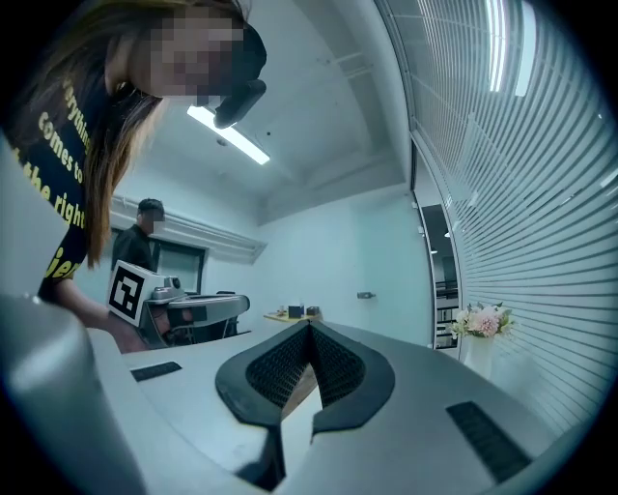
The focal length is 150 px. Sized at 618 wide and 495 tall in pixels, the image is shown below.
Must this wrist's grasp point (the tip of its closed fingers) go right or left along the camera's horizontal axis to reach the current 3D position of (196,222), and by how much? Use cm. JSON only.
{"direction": "left", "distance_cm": 175.3}

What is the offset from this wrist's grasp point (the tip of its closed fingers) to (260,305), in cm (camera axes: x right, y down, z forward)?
(-104.9, 109.4, 271.5)

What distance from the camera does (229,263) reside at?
2726 millimetres

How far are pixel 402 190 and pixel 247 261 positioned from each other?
3.188 metres

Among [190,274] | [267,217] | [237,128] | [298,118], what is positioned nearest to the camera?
[237,128]

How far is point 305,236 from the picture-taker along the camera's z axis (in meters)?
2.511

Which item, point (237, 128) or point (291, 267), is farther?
point (291, 267)

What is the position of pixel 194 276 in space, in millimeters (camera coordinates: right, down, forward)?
(-2245, 528, 2347)

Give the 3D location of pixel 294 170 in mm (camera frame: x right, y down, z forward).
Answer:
(-338, -1536, 2631)

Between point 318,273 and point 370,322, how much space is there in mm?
1025

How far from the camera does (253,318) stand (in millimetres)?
2873

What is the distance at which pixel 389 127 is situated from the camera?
1582mm

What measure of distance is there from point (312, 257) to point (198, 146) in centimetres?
275.0

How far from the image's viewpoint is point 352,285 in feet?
6.276

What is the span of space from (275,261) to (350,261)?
1473 mm

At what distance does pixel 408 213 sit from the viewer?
166.9 centimetres

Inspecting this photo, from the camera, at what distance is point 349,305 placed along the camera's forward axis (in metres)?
1.891

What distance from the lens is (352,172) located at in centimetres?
227.2

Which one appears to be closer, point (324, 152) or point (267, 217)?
point (324, 152)

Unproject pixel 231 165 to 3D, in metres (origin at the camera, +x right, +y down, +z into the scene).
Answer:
(-1.540, -1.610, 2.378)

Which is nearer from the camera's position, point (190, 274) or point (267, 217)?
point (190, 274)

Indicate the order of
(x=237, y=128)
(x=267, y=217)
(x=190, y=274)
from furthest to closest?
(x=267, y=217) → (x=190, y=274) → (x=237, y=128)

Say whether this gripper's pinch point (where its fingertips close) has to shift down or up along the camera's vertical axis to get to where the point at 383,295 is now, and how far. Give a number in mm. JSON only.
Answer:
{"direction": "down", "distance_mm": 520}

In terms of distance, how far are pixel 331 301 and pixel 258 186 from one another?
2.859 m

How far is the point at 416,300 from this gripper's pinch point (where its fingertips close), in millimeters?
1913

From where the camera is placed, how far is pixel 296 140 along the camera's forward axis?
6.939 ft

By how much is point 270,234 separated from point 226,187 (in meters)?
1.398
